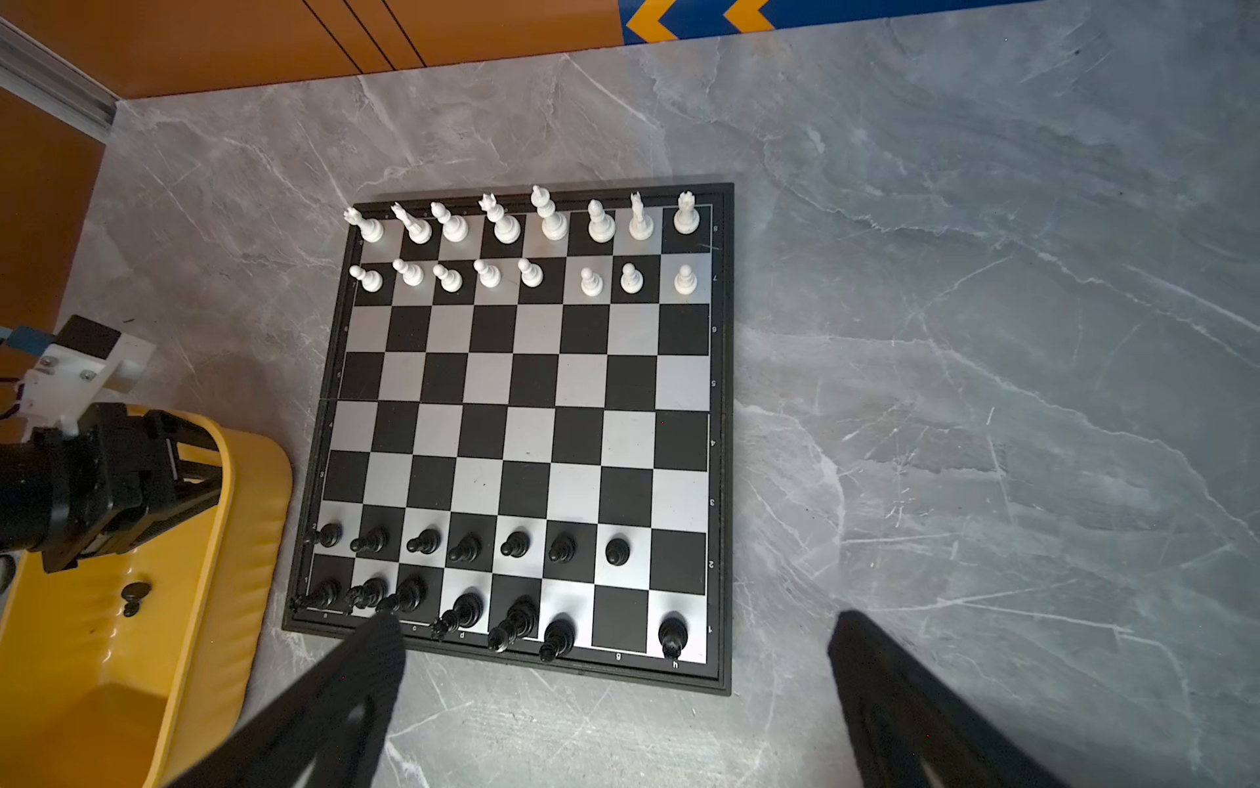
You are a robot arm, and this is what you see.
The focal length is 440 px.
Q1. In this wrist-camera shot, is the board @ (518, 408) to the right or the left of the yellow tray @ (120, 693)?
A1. right

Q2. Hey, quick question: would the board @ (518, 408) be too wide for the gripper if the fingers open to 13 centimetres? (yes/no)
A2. yes

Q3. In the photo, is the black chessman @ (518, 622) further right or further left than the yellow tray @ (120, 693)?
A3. right

